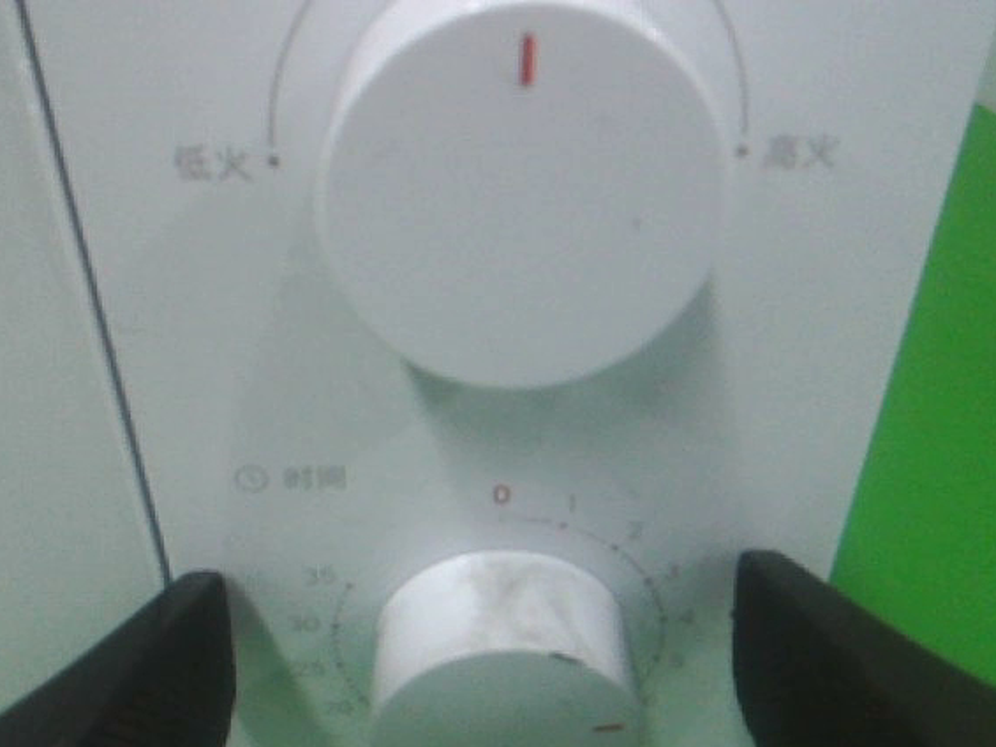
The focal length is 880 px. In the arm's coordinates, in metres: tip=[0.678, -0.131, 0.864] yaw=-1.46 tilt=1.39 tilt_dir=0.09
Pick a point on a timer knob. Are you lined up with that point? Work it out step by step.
Timer knob: pixel (505, 677)
Where the gripper would land, going straight down: (473, 620)
Offset right in the image: about 0.004 m
Offset up in the image: about -0.010 m
Image right, in the arm's axes = (cos(yaw), sin(yaw)) = (cos(-1.46), sin(-1.46)) = (0.111, -0.994)
Image up, in the arm's axes = (-sin(yaw), cos(yaw)) = (0.994, 0.111)
Move = offset right * image right + offset up * image up = 0.004 * (0.111, -0.994) + (-0.010) * (0.994, 0.111) = (-0.009, -0.005) m
Target = tip + move = (0.678, -0.131) + (-0.009, -0.005) = (0.669, -0.136) m
Length of the move = sqrt((-0.009)^2 + (-0.005)^2) = 0.010 m
Lined up (within 0.02 m)? 0.010 < 0.02, so yes
